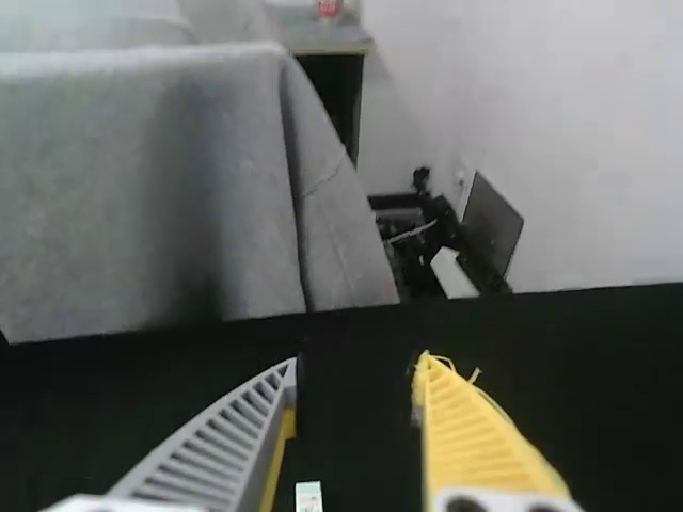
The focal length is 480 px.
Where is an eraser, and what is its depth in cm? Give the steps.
Location: (307, 496)
Opposite edges: (295, 495), (322, 495)
Apparent size = 322 − 295 = 27 px
True size ≈ 1.8 cm
Distance from the camera = focal length × true size / apparent size = 480 × 1.8 / 27 = 32.0 cm
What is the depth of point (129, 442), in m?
0.340
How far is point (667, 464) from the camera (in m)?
0.338
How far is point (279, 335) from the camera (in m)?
0.413
